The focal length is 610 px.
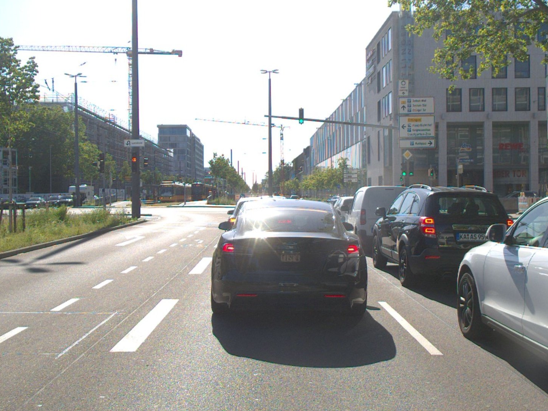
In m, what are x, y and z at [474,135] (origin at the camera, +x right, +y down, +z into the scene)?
(23.70, -7.92, 71.98)

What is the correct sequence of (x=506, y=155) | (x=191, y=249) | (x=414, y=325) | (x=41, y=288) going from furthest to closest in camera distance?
1. (x=506, y=155)
2. (x=191, y=249)
3. (x=41, y=288)
4. (x=414, y=325)

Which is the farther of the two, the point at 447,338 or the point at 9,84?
the point at 9,84

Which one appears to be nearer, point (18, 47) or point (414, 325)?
point (414, 325)

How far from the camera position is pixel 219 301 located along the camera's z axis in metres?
7.65

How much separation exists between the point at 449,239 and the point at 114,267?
22.2 ft

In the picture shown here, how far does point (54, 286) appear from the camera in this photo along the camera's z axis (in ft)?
33.8

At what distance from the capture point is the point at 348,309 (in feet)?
23.9

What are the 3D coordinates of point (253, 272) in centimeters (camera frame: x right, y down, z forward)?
(-23, 73, 704)

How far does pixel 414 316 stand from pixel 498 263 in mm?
2015

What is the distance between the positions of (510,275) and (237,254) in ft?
10.1

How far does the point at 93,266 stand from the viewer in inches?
514

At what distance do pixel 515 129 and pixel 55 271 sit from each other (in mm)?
68610

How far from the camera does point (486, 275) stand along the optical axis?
21.1ft

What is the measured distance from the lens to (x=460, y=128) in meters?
72.0

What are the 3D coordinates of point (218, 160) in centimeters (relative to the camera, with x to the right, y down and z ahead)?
(-685, -534, 7626)

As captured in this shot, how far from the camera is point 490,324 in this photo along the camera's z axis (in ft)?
21.5

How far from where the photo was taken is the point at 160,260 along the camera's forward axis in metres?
14.2

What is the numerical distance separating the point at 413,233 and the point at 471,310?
3363 millimetres

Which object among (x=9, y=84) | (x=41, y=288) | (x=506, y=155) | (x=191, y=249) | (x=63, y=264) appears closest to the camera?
(x=41, y=288)

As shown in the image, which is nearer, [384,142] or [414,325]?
[414,325]

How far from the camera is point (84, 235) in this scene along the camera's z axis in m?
20.3

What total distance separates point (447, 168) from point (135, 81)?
163 feet
